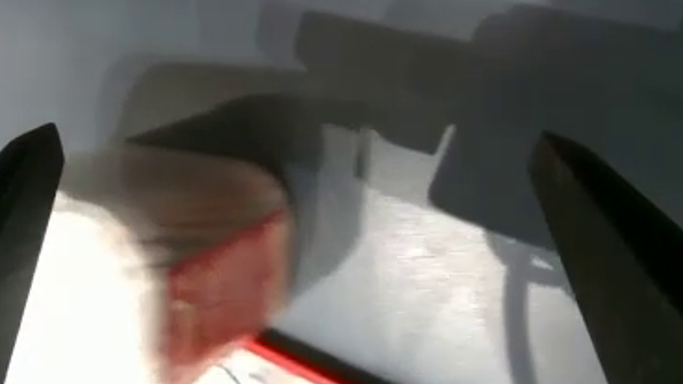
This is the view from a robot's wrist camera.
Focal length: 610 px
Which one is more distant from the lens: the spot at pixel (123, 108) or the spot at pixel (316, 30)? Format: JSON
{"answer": "spot at pixel (123, 108)"}
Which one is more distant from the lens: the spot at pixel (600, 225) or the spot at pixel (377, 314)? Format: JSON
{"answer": "spot at pixel (377, 314)"}
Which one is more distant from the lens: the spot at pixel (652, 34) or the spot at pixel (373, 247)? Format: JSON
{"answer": "spot at pixel (373, 247)"}
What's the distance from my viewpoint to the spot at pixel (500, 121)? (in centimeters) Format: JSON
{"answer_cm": 16.1}
